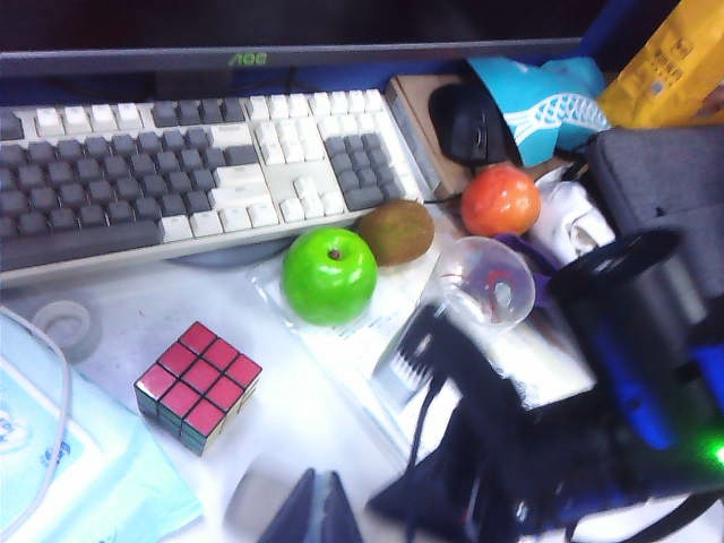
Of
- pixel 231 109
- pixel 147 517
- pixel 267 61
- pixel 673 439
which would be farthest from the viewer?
pixel 231 109

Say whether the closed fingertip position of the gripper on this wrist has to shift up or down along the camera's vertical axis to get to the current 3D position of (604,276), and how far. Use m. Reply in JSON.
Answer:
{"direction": "up", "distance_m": 0.036}

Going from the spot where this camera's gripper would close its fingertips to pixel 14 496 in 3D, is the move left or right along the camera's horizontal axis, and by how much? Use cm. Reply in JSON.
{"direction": "left", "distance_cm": 19.2}

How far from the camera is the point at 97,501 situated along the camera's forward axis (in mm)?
299

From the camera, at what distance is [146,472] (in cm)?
31.5

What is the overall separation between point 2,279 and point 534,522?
14.37 inches

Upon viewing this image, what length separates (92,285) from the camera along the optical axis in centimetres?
40.2

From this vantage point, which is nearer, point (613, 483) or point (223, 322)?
point (613, 483)

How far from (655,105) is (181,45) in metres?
0.541

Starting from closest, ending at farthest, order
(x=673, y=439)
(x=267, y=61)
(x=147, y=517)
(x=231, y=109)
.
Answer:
(x=673, y=439) → (x=147, y=517) → (x=267, y=61) → (x=231, y=109)

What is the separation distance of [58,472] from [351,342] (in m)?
0.224

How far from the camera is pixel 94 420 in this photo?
12.63 inches

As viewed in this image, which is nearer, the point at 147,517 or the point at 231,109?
the point at 147,517

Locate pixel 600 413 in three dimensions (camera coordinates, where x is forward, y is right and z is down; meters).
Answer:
(0.236, 0.105, 0.064)

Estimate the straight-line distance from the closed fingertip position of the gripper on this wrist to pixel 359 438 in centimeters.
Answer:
32.4

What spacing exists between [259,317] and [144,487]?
0.517 ft

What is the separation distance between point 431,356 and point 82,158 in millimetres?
319

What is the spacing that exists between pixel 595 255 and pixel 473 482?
127 mm

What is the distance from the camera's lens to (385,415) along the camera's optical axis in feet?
1.374

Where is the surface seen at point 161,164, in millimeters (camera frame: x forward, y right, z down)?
(418, -171, -88)

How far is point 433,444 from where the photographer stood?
1.362 ft

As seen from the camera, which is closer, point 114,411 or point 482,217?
point 114,411

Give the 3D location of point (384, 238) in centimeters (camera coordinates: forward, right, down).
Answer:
(44.8, 1.1, -3.0)

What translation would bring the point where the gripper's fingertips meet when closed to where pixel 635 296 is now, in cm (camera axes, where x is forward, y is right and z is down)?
(10.0, 10.9, -2.9)

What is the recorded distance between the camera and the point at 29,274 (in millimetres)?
362

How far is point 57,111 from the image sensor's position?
1.329ft

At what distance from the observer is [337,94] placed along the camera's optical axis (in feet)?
1.670
